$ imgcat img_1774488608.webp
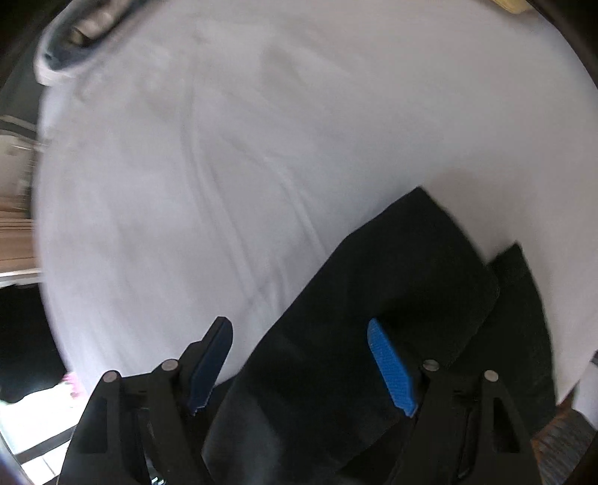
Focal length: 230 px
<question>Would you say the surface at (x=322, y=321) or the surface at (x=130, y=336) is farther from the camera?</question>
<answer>The surface at (x=130, y=336).</answer>
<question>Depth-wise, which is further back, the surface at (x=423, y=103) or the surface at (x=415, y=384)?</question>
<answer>The surface at (x=423, y=103).</answer>
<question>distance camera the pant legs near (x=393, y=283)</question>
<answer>115 mm.</answer>
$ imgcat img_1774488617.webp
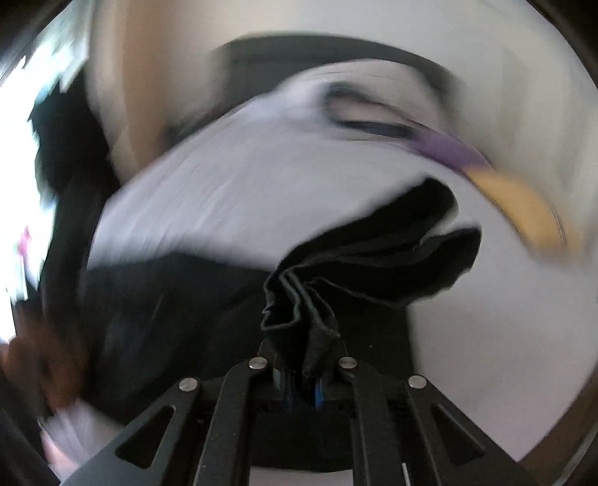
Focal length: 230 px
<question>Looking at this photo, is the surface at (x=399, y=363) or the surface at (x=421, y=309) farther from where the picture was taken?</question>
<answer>The surface at (x=421, y=309).</answer>
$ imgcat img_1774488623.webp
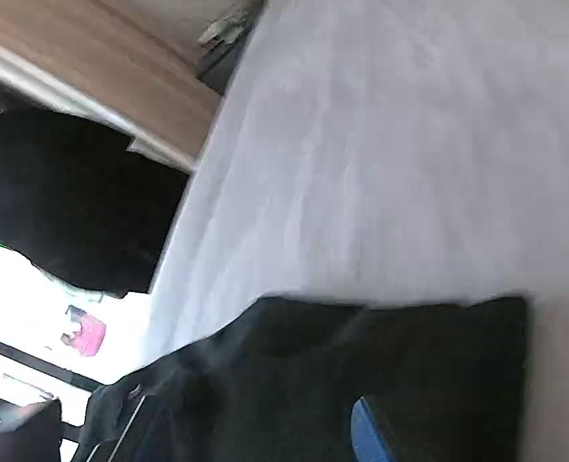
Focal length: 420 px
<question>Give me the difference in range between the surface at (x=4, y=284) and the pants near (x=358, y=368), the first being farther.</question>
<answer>1726 mm.</answer>
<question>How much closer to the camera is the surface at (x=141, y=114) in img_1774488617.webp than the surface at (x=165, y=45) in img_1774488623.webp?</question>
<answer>650 mm.</answer>
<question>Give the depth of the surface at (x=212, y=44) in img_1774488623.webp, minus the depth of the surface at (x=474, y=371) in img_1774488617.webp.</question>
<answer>1727 mm.</answer>
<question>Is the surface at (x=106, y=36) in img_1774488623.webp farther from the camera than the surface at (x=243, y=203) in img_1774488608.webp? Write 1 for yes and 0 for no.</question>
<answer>1</answer>
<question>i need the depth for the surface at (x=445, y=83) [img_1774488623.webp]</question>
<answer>328 mm.</answer>
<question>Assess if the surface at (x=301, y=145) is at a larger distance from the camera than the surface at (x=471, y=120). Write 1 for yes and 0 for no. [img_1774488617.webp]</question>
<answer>0</answer>
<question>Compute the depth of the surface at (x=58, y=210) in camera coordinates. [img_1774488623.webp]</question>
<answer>1034 mm.</answer>
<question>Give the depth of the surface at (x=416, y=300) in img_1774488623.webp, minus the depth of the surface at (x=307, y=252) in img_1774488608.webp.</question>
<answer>99 mm.</answer>
